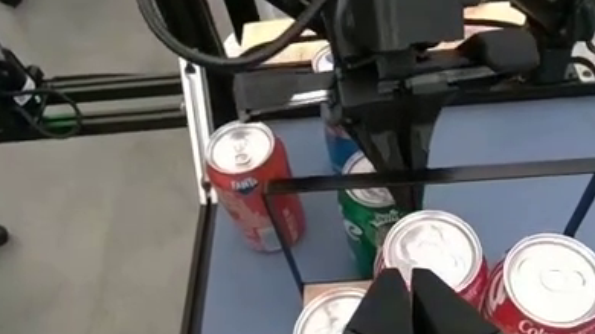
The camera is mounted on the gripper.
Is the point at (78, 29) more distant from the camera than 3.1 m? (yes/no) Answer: No.
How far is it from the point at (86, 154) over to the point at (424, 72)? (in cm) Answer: 159.8 cm.
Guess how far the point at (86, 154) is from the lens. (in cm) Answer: 170.3 cm.
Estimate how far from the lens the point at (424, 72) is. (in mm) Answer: 292 mm.
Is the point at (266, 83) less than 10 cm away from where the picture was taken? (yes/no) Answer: No.
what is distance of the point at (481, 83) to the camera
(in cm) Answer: 30.6 cm.
